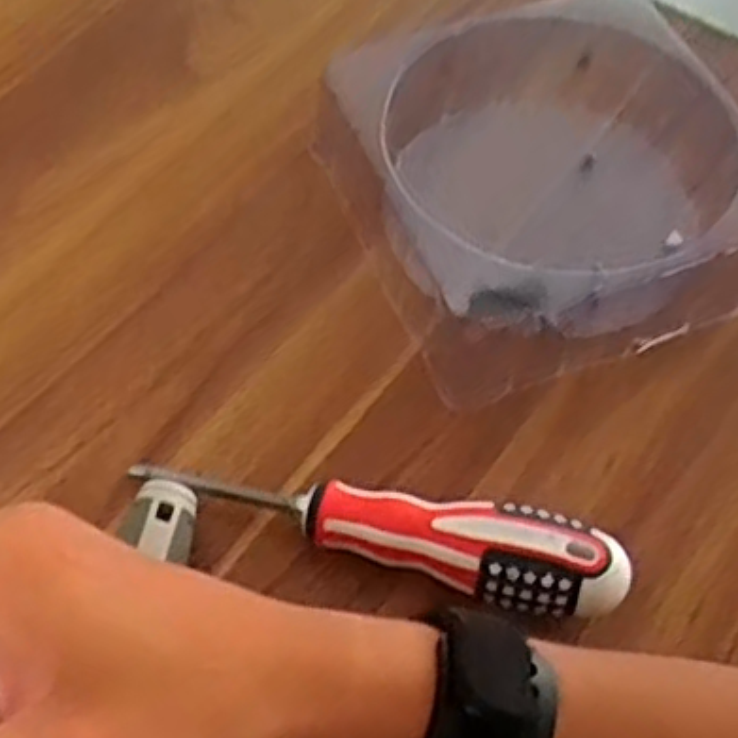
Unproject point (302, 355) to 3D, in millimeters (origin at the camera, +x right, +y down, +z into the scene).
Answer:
(-28, -6, 450)

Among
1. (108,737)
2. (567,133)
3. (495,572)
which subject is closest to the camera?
(108,737)

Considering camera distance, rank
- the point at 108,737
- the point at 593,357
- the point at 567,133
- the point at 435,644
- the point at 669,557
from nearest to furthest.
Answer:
the point at 108,737 → the point at 435,644 → the point at 669,557 → the point at 593,357 → the point at 567,133

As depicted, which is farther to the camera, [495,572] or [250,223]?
[250,223]

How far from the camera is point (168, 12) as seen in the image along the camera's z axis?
58.1 cm

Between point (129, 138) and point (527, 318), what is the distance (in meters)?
0.215

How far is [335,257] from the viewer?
1.590 ft

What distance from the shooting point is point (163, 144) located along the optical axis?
52.4 centimetres

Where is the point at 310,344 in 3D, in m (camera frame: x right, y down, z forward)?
(-0.025, -0.010, 0.454)

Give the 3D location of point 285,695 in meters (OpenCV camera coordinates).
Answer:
(-0.020, 0.078, 0.249)

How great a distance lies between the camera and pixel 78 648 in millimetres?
232

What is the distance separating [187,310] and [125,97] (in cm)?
13.8

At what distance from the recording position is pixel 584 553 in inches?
14.43

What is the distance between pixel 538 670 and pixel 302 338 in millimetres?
209

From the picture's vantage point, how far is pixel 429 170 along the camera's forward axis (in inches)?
20.60

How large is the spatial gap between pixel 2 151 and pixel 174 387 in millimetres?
158

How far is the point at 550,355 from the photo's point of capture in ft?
1.509

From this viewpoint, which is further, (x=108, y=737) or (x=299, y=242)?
(x=299, y=242)

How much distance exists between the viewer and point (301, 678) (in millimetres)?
252

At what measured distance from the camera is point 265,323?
46.3cm

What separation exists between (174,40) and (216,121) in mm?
66

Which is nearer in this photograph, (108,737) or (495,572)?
(108,737)

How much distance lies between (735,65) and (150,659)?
1.607 feet
